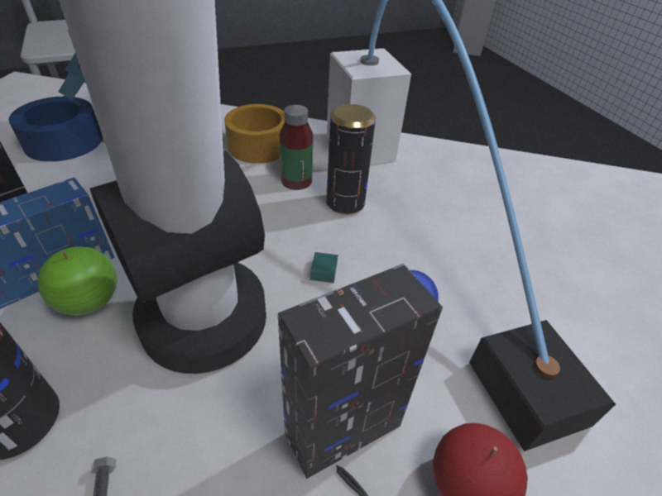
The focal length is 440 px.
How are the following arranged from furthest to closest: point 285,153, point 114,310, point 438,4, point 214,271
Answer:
1. point 285,153
2. point 114,310
3. point 438,4
4. point 214,271

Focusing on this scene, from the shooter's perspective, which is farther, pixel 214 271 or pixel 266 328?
pixel 266 328

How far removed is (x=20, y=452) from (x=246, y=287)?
0.221 m

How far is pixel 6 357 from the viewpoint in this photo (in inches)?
11.94

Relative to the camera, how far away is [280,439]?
1.210 feet

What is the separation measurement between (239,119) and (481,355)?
499mm

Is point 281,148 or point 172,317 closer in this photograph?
point 172,317

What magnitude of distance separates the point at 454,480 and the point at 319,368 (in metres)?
0.151

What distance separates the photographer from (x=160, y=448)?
359mm

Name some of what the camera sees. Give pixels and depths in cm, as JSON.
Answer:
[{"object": "can", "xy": [349, 158], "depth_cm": 51.9}, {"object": "block", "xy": [323, 267], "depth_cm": 49.3}]

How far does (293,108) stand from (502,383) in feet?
1.306

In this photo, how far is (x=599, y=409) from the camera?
35.4cm

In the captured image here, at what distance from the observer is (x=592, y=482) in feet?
1.167

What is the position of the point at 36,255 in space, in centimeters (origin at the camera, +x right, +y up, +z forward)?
(-29.7, -0.8, 44.4)

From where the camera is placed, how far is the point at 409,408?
394 millimetres

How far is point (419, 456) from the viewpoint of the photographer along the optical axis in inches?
14.33

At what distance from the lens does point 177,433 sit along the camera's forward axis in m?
0.368

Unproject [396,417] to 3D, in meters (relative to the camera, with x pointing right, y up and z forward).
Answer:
(0.054, -0.139, 0.360)
